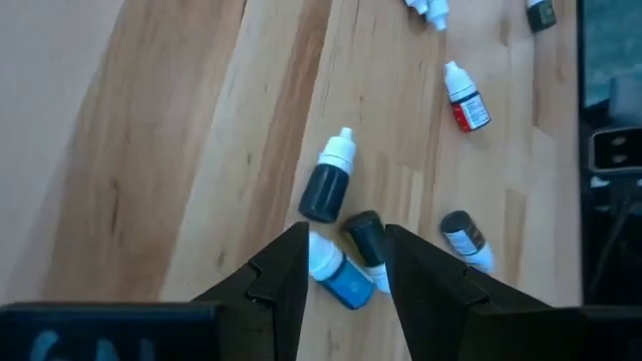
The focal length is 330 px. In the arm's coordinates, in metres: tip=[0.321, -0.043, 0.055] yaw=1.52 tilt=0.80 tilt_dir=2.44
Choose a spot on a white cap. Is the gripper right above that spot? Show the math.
White cap: at (338, 152)
Going straight down, the gripper lands at: (285, 247)
Error right in the picture ≈ 0.019 m
Error up in the picture ≈ 0.045 m
Picture right, in the arm's axes = (cos(yaw), sin(yaw)) = (cos(1.52), sin(1.52)) = (0.051, 0.999)
Picture up, in the arm's axes = (-sin(yaw), cos(yaw)) = (-0.999, 0.051)
Move = error right × picture right + error up × picture up = 0.019 × (0.051, 0.999) + 0.045 × (-0.999, 0.051) = (-0.044, 0.021) m
New position = tip + move = (0.321, -0.043) + (-0.044, 0.021) = (0.277, -0.022) m
Distance to move = √((-0.044)² + 0.021²) = 0.049 m
Lined up (within 0.02 m)? 0.049 ≥ 0.02, so no
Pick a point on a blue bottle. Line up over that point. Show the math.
Blue bottle: at (339, 278)
Going straight down, the gripper lands at: (285, 247)
Error right in the picture ≈ 0.021 m
Error up in the picture ≈ -0.014 m
Picture right, in the arm's axes = (cos(yaw), sin(yaw)) = (cos(1.52), sin(1.52)) = (0.051, 0.999)
Picture up, in the arm's axes = (-sin(yaw), cos(yaw)) = (-0.999, 0.051)
Move = error right × picture right + error up × picture up = 0.021 × (0.051, 0.999) + (-0.014) × (-0.999, 0.051) = (0.015, 0.020) m
New position = tip + move = (0.321, -0.043) + (0.015, 0.020) = (0.336, -0.023) m
Distance to move = √(0.015² + 0.020²) = 0.025 m
Lined up already (within 0.02 m)? 0.025 ≥ 0.02, so no
